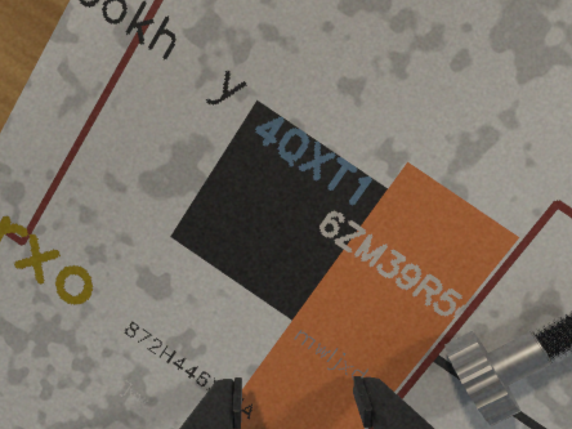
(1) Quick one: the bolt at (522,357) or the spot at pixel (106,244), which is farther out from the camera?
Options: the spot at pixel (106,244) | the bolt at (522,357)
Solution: the spot at pixel (106,244)
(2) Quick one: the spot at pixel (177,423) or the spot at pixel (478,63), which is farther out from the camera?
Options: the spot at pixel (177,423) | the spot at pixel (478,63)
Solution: the spot at pixel (177,423)
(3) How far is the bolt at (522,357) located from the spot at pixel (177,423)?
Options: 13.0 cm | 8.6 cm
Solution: 8.6 cm
